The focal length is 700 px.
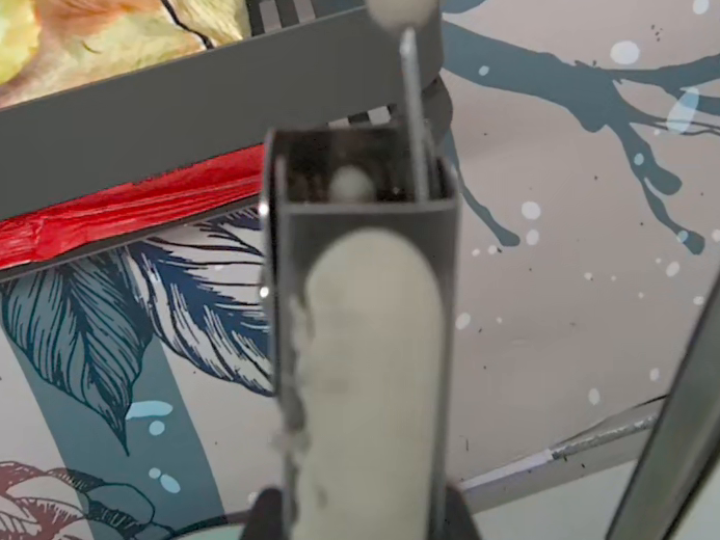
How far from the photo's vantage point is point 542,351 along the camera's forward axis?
528 mm

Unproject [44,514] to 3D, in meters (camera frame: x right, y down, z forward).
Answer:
(-0.212, 0.146, 0.505)

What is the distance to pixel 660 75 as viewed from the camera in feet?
1.42

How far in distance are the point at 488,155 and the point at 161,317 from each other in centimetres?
22.9

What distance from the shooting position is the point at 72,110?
0.583 feet

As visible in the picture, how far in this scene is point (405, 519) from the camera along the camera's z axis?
0.258ft

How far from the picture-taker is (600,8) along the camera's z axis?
397 millimetres

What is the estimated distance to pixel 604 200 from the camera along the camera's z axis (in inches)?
18.89

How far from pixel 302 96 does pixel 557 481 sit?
39.6 centimetres

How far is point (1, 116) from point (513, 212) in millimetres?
354

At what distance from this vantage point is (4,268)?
0.22m

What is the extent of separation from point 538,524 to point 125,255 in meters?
0.31

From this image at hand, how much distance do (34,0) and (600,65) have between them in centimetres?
34.3

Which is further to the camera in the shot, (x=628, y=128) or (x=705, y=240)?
(x=705, y=240)

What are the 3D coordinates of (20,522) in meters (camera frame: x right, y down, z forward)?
(-0.227, 0.151, 0.504)

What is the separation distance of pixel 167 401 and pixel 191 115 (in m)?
0.33

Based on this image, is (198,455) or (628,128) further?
(198,455)

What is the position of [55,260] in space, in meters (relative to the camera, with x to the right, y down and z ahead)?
(-0.095, -0.004, 0.222)

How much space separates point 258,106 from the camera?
190 mm

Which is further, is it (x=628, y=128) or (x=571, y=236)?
(x=571, y=236)

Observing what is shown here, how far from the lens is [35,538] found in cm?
51.1
